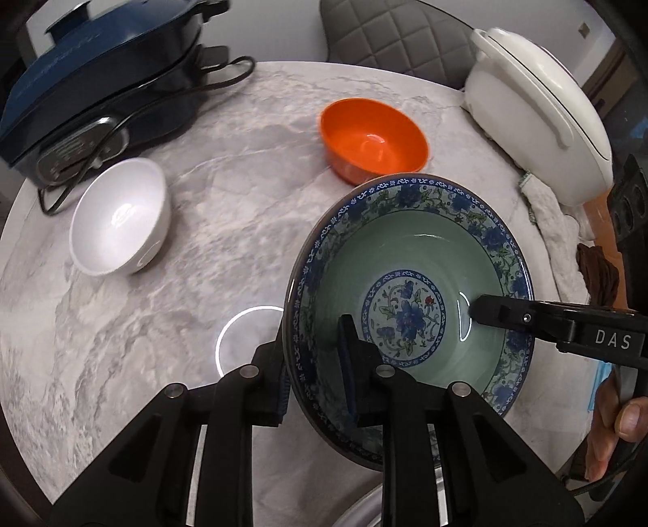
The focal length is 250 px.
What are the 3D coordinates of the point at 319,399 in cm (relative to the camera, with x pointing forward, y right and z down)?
(8.9, 0.1, 5.6)

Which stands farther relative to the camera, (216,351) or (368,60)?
(368,60)

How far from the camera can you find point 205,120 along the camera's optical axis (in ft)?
0.81

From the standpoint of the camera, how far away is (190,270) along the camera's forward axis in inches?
7.50

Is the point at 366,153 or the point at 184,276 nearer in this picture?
the point at 184,276

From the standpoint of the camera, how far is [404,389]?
0.07 m

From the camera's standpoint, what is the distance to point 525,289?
11.2 cm

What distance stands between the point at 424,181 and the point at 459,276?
2.58 inches

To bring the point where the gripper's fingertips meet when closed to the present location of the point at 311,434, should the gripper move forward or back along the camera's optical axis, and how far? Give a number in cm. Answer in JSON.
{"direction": "forward", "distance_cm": 2.9}

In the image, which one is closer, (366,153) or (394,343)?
(394,343)

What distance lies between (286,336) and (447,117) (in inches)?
15.77

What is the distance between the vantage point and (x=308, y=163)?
239mm

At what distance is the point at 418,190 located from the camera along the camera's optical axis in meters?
0.12

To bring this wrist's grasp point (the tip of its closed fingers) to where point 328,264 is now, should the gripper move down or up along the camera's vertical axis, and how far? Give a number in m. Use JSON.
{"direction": "up", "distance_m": 0.033}

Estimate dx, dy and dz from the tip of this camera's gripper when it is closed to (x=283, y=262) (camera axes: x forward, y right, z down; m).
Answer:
(0.072, -0.027, -0.033)

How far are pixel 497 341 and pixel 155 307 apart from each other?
0.833 feet

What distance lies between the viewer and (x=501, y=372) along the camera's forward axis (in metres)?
0.11

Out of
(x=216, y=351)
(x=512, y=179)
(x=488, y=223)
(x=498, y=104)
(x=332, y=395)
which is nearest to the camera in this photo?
(x=332, y=395)

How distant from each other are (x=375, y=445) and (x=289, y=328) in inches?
2.53

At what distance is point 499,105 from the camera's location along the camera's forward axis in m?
0.23

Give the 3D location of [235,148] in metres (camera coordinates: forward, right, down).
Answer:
(0.236, -0.085, -0.117)

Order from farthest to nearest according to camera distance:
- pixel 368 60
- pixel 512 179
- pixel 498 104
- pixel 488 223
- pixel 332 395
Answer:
1. pixel 368 60
2. pixel 512 179
3. pixel 498 104
4. pixel 488 223
5. pixel 332 395

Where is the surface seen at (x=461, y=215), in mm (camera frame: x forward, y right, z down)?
(130, 86, -27)

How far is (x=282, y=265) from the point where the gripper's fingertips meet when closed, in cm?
8.2

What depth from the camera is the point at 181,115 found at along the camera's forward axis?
22.3 centimetres

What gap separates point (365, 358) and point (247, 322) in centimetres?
12.0

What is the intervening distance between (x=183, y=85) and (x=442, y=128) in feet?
1.12
